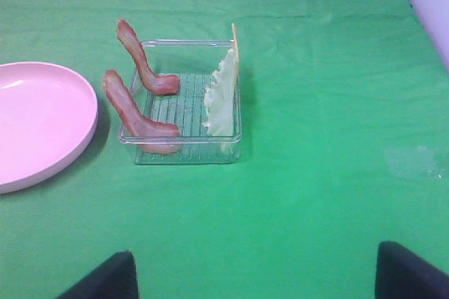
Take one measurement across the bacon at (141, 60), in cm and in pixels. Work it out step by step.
Physical size ≈ 10.3 cm
Edges: (117, 33), (172, 93)
Size in the image = √((172 - 117)² + (93 - 33)²) = 81 px
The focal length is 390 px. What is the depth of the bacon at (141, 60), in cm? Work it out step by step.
Depth = focal length × physical size / size in the image = 390 × 10.3 / 81 = 49.6 cm
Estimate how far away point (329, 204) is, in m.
0.431
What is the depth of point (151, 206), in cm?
42.1
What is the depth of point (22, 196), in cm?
42.2
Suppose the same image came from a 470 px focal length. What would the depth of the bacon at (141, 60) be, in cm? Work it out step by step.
Depth = focal length × physical size / size in the image = 470 × 10.3 / 81 = 59.8 cm
